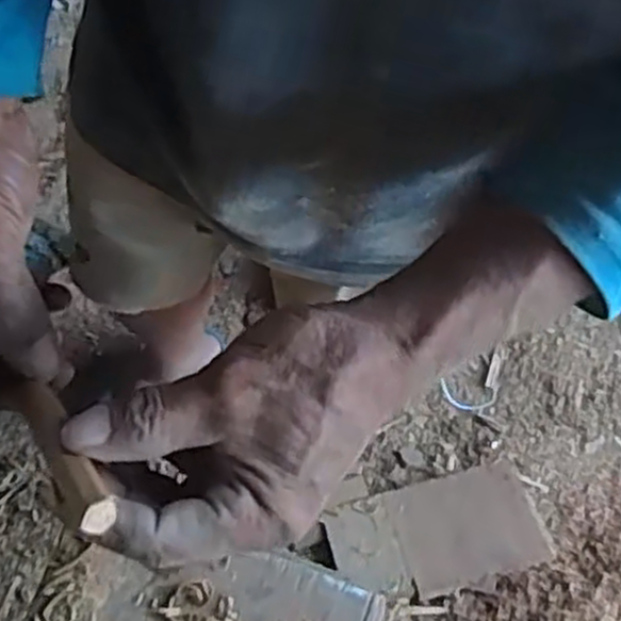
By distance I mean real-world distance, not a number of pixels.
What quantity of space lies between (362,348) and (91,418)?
10.6 cm

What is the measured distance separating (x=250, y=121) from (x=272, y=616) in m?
0.311

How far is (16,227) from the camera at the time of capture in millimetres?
352

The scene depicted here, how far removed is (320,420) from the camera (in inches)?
12.20

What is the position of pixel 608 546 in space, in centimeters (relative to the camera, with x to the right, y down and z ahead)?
(39.5, 30.8, 115.5)

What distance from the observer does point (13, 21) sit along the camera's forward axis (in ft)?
1.164

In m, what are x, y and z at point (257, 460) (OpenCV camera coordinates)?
(-0.020, 0.053, 0.310)

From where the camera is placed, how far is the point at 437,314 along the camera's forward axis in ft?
1.047

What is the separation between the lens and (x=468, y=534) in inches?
45.41

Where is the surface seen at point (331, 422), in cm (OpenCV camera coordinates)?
(0.7, 4.0, 31.2)

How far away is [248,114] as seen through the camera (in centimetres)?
37.4

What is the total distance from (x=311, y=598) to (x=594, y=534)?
29.26 inches

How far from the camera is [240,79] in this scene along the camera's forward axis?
34.9 centimetres

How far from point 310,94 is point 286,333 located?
110 millimetres

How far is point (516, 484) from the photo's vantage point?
118.2 cm

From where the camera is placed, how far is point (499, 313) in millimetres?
321
